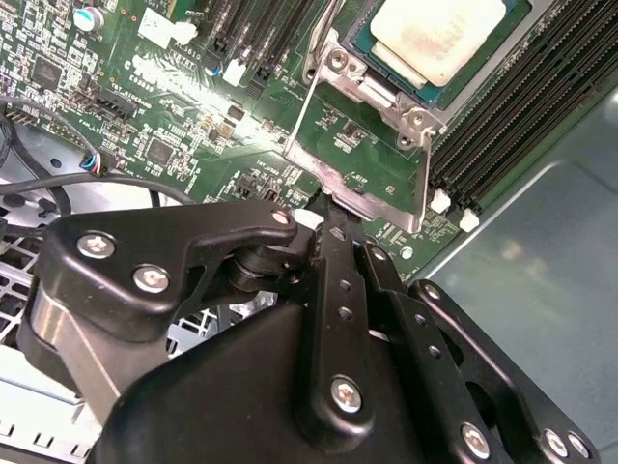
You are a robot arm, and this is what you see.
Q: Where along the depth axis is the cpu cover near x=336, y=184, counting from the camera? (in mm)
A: 163 millimetres or so.
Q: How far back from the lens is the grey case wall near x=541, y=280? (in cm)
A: Approximately 16.7 centimetres.
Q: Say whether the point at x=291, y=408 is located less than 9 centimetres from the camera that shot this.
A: Yes
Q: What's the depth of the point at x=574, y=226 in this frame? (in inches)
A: The point at x=574, y=226 sits about 6.4 inches away.
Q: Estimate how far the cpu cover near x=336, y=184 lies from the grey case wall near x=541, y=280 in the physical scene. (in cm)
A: Estimated: 9.9 centimetres.
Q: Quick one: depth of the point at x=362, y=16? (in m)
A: The camera is 0.157 metres from the point at x=362, y=16.
